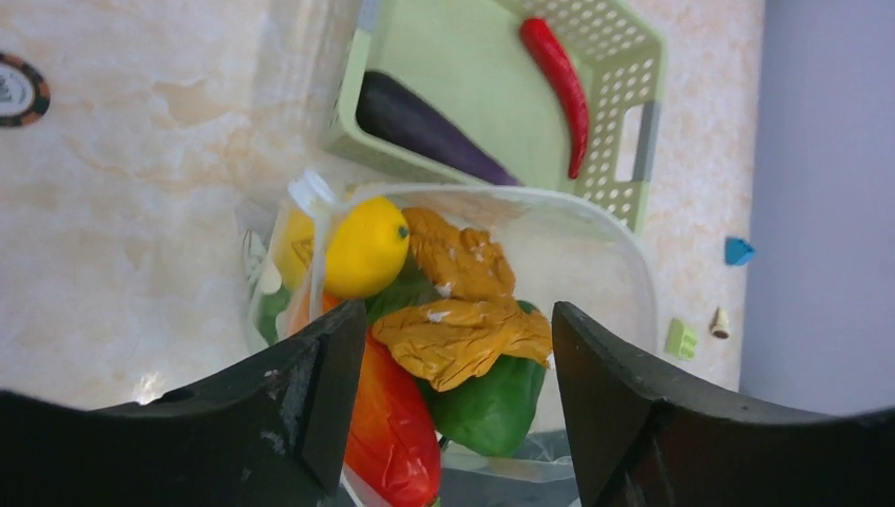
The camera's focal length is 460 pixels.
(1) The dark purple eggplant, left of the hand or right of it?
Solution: Left.
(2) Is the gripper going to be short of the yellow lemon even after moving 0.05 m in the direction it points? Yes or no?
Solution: Yes.
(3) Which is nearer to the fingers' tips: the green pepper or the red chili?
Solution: The green pepper.
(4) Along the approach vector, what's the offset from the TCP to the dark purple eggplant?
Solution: Around 0.204 m.
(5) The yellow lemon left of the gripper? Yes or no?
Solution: Yes.
